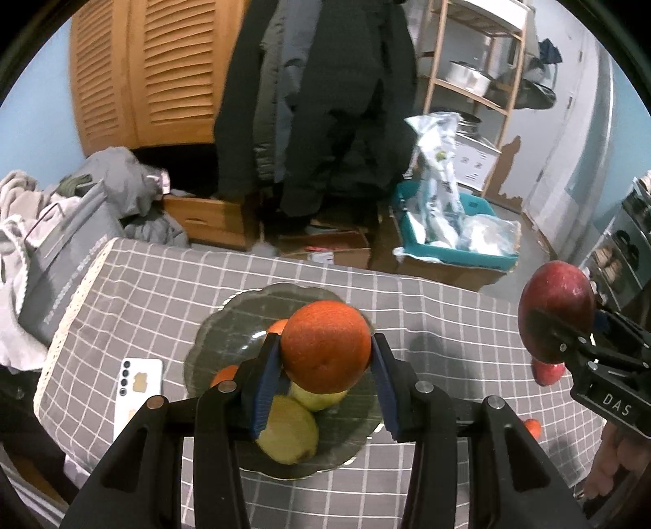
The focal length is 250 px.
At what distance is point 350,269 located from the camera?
1.317 feet

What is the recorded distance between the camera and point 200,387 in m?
0.251

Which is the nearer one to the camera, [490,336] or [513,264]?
[490,336]

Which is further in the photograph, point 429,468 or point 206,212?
point 206,212

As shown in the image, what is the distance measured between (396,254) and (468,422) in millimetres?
509

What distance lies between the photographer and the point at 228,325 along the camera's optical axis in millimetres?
331

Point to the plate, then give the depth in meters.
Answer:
(212, 338), 0.305 meters

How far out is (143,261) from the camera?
14.18 inches

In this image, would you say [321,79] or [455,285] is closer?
[321,79]

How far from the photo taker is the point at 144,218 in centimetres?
64.5

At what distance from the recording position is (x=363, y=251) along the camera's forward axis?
2.452 feet

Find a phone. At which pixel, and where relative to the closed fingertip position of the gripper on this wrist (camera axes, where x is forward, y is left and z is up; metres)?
[136,391], offset (0.105, 0.249, -0.121)

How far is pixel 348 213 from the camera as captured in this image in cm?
90.7

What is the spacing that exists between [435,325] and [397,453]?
199mm

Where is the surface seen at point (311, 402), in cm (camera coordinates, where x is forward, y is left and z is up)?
(23.7, 1.3, -13.4)

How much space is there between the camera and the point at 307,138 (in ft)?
1.445

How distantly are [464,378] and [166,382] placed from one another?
0.423 meters

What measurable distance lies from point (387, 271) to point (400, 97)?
17.40 inches

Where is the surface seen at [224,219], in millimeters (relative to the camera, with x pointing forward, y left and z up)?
(770, 330, 182)
